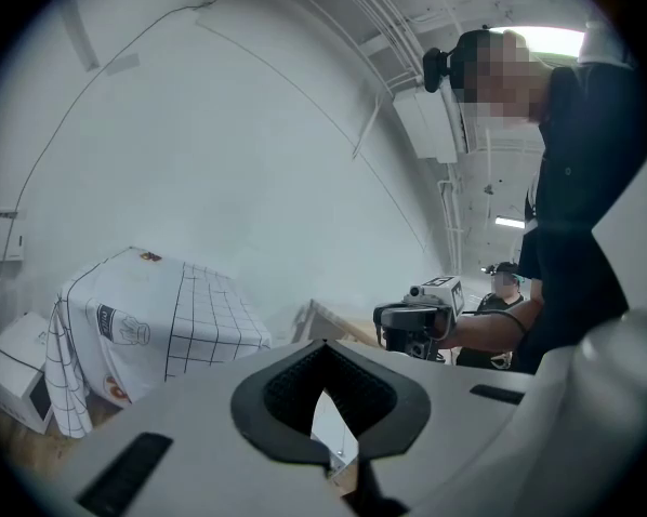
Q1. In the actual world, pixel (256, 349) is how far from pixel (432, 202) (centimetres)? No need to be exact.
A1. 352 cm

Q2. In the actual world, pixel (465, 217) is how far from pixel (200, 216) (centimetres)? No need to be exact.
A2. 476 cm

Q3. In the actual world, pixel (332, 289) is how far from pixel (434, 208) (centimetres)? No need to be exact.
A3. 286 cm

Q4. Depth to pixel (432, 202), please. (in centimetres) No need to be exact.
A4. 273 cm

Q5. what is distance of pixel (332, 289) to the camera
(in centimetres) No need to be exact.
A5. 149 cm

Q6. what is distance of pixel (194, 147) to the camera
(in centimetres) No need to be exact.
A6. 62 cm

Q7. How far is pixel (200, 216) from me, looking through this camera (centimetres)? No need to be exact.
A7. 74 cm

